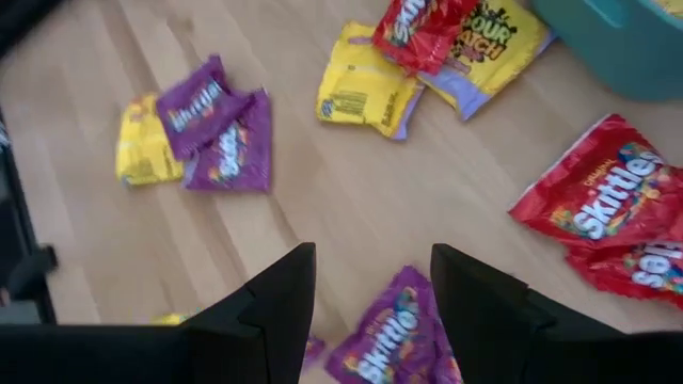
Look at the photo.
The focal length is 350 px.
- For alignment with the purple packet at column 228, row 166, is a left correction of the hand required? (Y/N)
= Y
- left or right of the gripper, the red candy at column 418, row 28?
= right
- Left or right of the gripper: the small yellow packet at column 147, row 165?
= left
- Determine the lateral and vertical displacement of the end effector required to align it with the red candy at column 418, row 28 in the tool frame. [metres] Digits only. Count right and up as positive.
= (0.037, 0.077)
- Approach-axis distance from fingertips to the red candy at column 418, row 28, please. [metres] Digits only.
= 0.142
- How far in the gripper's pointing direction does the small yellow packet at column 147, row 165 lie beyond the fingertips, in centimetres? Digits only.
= 18.6
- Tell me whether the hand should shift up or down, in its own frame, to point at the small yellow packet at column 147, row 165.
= down
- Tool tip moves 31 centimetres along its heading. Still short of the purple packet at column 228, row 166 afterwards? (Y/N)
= N
